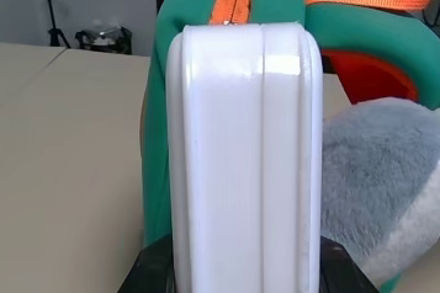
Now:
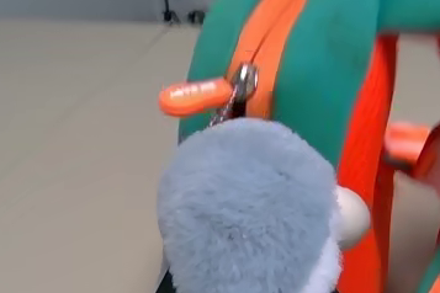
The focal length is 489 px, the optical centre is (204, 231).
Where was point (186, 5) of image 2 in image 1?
[73, 25]
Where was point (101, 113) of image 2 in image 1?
[4, 126]
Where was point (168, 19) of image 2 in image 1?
[53, 37]
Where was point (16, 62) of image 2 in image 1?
out of view
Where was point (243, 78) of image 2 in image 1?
moved
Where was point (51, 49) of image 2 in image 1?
out of view
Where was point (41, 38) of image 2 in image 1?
out of view
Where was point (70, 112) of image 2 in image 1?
out of view
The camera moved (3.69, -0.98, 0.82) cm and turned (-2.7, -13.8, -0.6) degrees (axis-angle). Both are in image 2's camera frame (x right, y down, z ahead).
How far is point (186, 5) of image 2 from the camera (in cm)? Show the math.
In image 1: (73, 25)
Lens distortion: small
With the camera's turn undone = (73, 25) rotated by (2.7, 13.8, 0.6) degrees = (195, 4)
Disparity in x = 195 − 186 = 9 px, too small to triangulate
Estimated depth ≈ 244.2 cm
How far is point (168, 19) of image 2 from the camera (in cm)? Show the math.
In image 1: (53, 37)
Lens distortion: small
With the camera's turn undone = (53, 37) rotated by (2.7, 13.8, 0.6) degrees = (176, 18)
Disparity in x = 176 − 168 = 8 px, too small to triangulate
Estimated depth ≈ 254.1 cm
